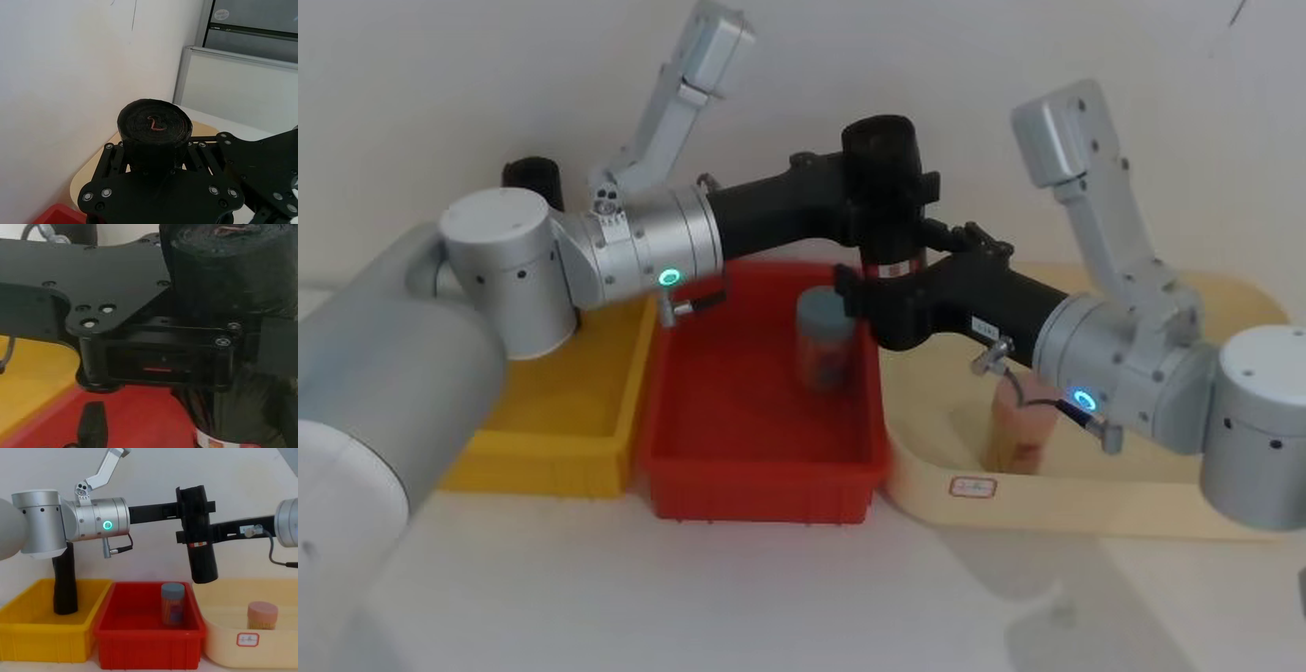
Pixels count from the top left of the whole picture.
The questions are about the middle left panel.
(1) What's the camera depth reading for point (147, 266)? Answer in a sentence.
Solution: Point (147, 266) appears at a camera distance of 16 centimeters.
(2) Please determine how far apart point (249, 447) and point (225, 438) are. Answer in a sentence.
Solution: The distance separating point (249, 447) and point (225, 438) is roughly 1 centimeter.
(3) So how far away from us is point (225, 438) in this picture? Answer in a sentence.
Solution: The camera is separated from point (225, 438) by 16 centimeters.
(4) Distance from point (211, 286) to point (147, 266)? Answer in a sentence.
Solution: The actual distance between point (147, 266) and point (211, 286) is close to 4 centimeters.
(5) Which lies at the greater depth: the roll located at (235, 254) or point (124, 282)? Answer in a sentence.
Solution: In this photo, of the roll located at (235, 254) and point (124, 282), the more distant one is point (124, 282).
